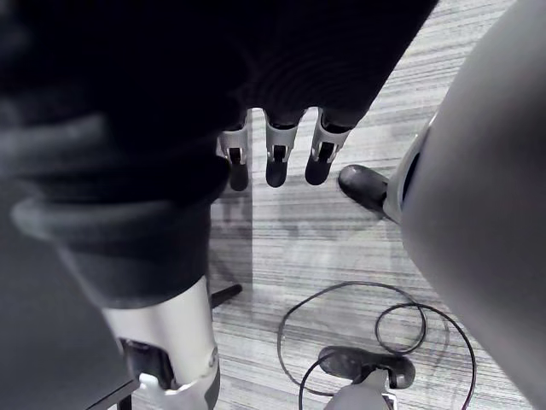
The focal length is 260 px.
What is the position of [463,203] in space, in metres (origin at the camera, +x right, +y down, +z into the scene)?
(0.076, -0.005, 0.099)

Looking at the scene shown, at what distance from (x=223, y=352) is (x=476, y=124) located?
0.758 metres

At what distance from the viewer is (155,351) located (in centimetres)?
6.9

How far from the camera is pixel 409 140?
1.621 ft

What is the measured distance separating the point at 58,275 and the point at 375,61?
34.1 cm

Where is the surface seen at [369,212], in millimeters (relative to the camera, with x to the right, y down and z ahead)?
(214, -9, 532)

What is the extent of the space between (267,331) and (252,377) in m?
0.139

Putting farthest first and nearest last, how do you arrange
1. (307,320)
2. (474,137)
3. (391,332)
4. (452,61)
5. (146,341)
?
(307,320) → (391,332) → (452,61) → (474,137) → (146,341)

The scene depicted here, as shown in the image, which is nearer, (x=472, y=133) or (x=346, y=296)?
(x=472, y=133)

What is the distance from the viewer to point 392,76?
0.497 meters

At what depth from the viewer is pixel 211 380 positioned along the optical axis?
0.313ft

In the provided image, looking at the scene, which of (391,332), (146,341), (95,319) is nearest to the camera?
(146,341)

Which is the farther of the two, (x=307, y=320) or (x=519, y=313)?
(x=307, y=320)

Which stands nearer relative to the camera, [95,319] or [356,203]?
[95,319]

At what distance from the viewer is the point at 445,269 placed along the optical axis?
11.6 centimetres

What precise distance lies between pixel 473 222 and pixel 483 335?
5.0 centimetres

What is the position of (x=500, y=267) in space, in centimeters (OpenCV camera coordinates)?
(8.1, 1.8, 8.8)

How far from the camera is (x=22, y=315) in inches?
9.76

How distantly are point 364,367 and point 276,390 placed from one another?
25.8 centimetres

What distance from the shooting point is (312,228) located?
58.2 centimetres

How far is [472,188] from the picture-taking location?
94 millimetres

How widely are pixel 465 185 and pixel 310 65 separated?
0.077 metres

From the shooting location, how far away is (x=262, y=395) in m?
0.666
